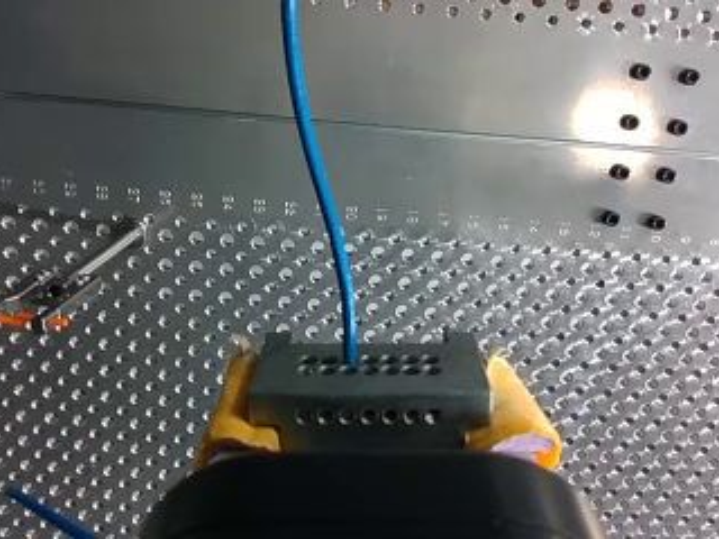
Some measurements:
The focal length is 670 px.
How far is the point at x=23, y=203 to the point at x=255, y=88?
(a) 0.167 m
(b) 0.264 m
(a) 0.167 m
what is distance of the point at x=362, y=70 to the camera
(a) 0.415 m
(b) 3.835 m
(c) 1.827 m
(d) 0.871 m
(a) 0.415 m
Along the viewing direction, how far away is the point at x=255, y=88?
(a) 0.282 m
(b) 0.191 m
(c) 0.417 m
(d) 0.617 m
(c) 0.417 m
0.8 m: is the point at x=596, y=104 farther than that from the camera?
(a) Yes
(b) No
(b) No
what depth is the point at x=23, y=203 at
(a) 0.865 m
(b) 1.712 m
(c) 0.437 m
(c) 0.437 m
